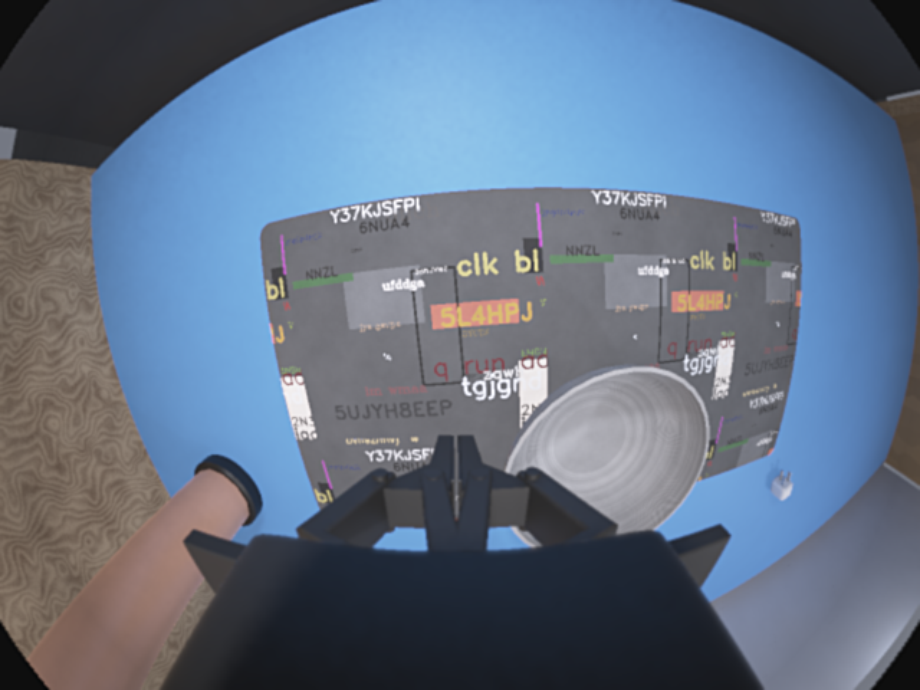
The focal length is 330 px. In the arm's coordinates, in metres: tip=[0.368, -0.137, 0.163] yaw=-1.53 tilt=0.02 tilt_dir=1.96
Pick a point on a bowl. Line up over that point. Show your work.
Bowl: at (618, 443)
Spot straight below the gripper: (459, 354)
Offset right in the picture ≈ 0.145 m
Offset up in the picture ≈ -0.085 m
Picture right, in the arm's axes = (cos(yaw), sin(yaw)) = (cos(-1.53), sin(-1.53)) = (0.041, -0.999)
Picture up, in the arm's axes = (-sin(yaw), cos(yaw)) = (0.999, 0.041)
Move = offset right × picture right + offset up × picture up = 0.145 × (0.041, -0.999) + (-0.085) × (0.999, 0.041) = (-0.079, -0.148) m
Goal = tip + move = (0.368, -0.137) + (-0.079, -0.148) = (0.289, -0.285) m
Length of the move = √((-0.079)² + (-0.148)²) = 0.168 m
Already lined up (within 0.02 m)? 0.168 ≥ 0.02, so no
